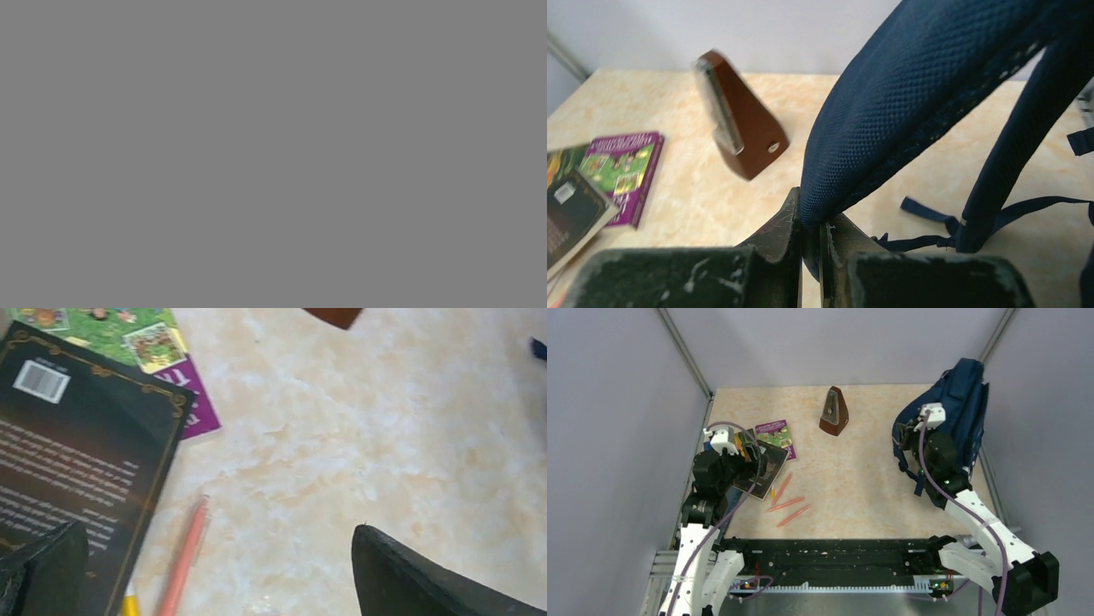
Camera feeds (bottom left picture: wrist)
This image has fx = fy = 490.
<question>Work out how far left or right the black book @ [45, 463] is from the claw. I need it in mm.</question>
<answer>Left 116 mm</answer>
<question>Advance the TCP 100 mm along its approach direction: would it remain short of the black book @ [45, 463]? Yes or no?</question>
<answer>Yes</answer>
